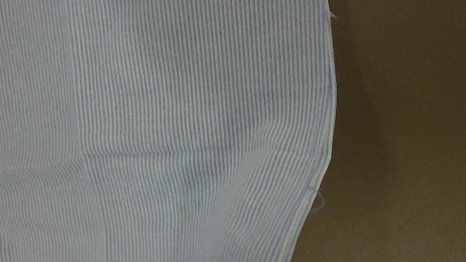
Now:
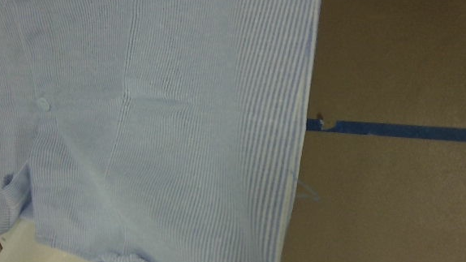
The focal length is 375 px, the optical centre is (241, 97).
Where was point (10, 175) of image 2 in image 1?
out of view
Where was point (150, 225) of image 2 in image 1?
out of view
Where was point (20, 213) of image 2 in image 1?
out of view
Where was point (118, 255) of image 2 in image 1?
out of view
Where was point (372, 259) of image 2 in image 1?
out of view
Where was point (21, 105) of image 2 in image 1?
out of view
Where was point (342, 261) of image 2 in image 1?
out of view
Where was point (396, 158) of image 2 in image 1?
out of view
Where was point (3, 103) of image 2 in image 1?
out of view
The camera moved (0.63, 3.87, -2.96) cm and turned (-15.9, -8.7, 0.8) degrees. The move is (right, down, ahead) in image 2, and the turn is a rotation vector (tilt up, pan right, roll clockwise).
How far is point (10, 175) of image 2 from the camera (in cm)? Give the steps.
In image 1: out of view, so can't triangulate
Depth ≈ 33.3 cm
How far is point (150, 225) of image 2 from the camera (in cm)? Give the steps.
In image 1: out of view, so can't triangulate
Depth ≈ 22.7 cm
